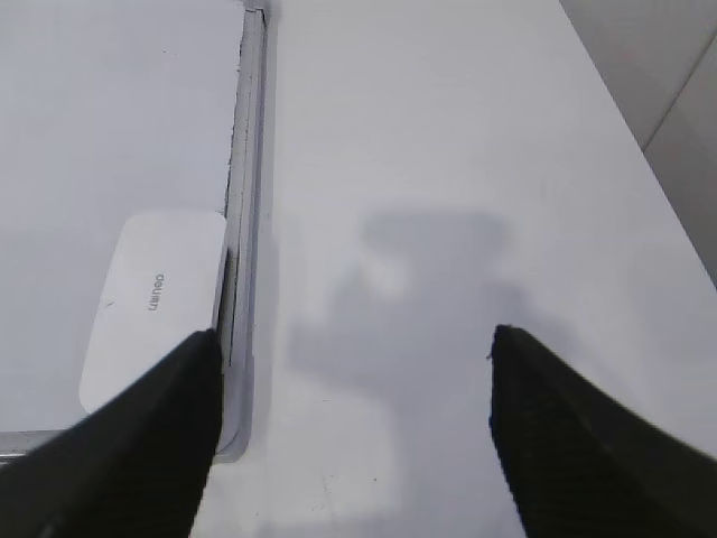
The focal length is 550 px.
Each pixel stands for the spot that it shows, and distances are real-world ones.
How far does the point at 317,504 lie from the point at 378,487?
0.03 meters

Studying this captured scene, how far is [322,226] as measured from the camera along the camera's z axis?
390 millimetres

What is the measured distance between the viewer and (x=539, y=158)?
1.439ft

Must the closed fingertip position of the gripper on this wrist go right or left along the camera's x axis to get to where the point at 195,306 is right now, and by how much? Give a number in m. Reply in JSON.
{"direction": "left", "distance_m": 0.089}

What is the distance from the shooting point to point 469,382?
12.78 inches

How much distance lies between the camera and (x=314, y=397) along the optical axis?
12.50 inches

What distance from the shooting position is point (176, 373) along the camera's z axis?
0.317ft

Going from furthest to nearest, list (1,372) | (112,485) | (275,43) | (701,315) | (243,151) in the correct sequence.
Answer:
(275,43) → (243,151) → (701,315) → (1,372) → (112,485)

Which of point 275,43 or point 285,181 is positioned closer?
point 285,181

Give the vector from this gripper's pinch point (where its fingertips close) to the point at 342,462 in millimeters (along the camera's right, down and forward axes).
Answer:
(-9, 90, 176)

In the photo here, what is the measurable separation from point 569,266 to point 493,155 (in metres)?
0.11

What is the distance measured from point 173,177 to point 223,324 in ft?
0.45

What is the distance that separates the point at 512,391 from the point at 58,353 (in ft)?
0.97

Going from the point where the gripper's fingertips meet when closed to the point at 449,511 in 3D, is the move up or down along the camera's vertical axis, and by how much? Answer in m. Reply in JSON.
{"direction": "down", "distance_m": 0.109}

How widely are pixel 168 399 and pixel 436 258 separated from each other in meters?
0.30

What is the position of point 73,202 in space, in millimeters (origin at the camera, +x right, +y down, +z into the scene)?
(-202, -32, 388)

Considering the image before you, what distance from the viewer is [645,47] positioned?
767 mm

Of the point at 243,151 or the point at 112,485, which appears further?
the point at 243,151

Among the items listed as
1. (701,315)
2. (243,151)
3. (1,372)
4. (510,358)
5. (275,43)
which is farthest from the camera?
(275,43)

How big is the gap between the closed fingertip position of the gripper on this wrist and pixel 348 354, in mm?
216

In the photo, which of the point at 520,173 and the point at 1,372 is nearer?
the point at 1,372

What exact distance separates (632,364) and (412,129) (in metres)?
0.24

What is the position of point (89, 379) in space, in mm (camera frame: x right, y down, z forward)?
(-136, 66, 277)

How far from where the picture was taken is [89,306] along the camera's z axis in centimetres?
33.9

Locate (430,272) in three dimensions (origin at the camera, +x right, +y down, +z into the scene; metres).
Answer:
(0.047, 0.017, 0.370)

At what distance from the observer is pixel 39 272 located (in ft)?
1.16

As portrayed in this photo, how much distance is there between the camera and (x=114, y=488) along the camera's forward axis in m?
0.07
